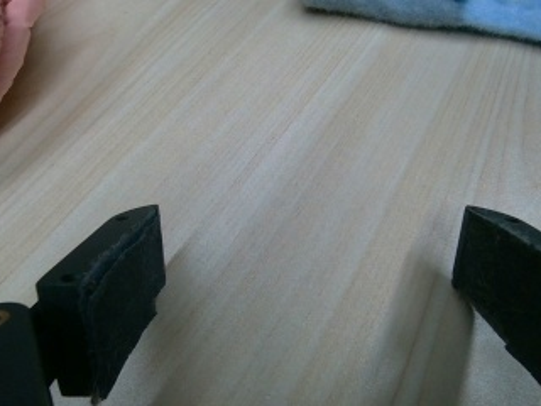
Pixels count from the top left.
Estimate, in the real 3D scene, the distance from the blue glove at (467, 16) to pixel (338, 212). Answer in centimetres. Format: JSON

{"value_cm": 10.3}

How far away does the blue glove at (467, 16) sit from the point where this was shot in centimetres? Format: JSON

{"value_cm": 14.5}

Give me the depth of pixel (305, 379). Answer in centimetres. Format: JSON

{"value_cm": 9.2}

